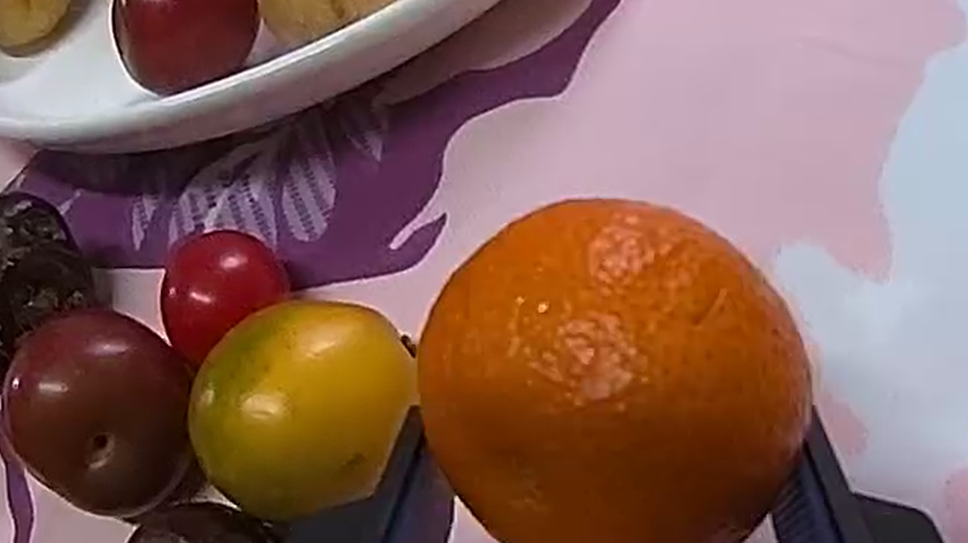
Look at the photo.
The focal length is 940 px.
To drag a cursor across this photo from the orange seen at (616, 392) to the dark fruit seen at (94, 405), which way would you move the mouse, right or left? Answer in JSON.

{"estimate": "left"}

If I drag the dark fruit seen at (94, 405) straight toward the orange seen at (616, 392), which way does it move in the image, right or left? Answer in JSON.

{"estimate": "right"}

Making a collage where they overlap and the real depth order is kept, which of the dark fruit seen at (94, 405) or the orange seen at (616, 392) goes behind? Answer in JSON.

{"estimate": "the dark fruit"}

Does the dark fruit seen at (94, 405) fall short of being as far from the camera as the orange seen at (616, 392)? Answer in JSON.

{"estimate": "no"}

